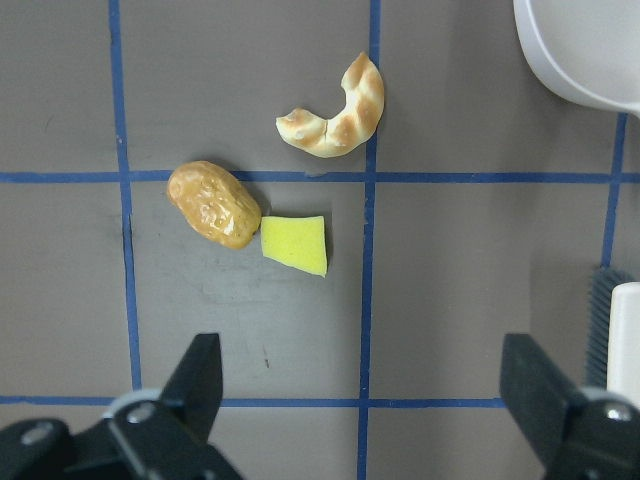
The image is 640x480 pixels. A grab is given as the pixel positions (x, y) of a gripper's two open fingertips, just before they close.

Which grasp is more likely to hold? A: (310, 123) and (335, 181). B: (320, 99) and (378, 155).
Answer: B

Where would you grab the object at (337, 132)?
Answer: [[329, 104], [367, 154]]

